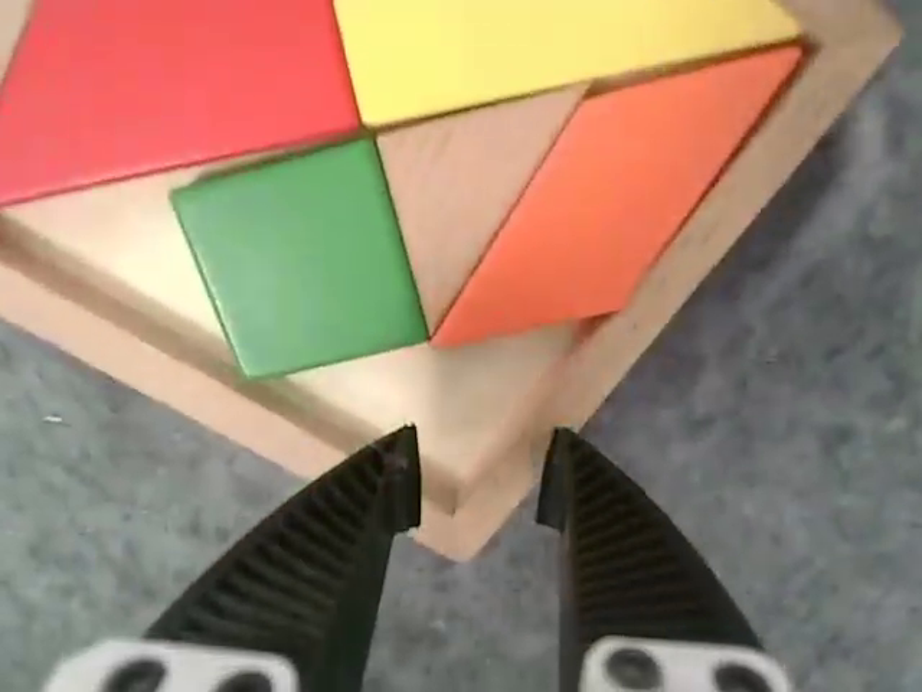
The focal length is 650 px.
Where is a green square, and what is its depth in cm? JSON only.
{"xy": [296, 254], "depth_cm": 11.0}
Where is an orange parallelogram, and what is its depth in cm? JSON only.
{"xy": [620, 196], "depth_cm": 10.7}
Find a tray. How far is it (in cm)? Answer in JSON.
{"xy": [695, 248], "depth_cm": 11.0}
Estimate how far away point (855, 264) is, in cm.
11.9
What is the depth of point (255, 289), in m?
0.112
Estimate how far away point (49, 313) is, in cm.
11.4
